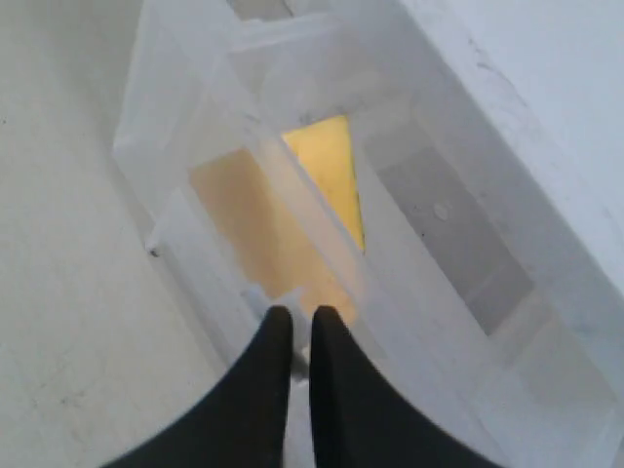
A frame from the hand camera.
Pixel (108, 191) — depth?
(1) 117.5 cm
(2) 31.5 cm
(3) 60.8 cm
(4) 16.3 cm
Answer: (2)
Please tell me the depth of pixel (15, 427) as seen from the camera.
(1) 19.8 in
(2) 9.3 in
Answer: (2)
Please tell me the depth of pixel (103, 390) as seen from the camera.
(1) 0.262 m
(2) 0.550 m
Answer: (1)
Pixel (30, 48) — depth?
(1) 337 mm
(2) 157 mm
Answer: (1)
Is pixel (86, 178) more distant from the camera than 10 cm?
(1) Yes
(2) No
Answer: (1)
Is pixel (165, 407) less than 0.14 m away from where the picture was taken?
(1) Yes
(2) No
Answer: (2)
